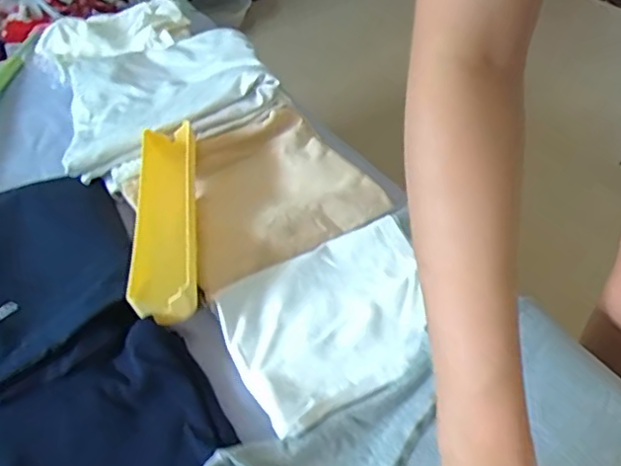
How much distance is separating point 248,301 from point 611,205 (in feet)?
5.603

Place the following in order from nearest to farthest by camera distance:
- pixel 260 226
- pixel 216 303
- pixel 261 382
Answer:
pixel 261 382 < pixel 216 303 < pixel 260 226

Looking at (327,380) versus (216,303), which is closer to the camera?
(327,380)

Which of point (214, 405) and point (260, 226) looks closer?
point (214, 405)

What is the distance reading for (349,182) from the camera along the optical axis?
0.656 m

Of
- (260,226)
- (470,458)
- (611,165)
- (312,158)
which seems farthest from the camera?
(611,165)

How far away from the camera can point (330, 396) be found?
0.482 m

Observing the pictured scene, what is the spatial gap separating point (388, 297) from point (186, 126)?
302mm

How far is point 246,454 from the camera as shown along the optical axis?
1.462 feet

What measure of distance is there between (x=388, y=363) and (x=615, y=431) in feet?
0.596

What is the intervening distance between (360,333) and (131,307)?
202 millimetres

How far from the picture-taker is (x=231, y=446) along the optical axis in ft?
1.465

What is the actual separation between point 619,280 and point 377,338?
22.9 centimetres

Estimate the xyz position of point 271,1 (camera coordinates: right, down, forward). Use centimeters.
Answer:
(-13.5, -79.2, 200.7)

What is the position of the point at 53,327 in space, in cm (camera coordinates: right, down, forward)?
(-22.2, 8.1, 51.0)

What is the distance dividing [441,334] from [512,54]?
15.3cm

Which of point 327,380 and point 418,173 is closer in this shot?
point 418,173

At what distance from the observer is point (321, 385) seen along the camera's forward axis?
489 millimetres

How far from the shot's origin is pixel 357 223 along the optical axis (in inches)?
24.97

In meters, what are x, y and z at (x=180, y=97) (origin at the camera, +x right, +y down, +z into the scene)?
(-0.165, -0.172, 0.744)

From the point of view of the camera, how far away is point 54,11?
1.405 m

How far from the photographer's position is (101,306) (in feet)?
1.689

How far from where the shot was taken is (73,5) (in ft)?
4.620
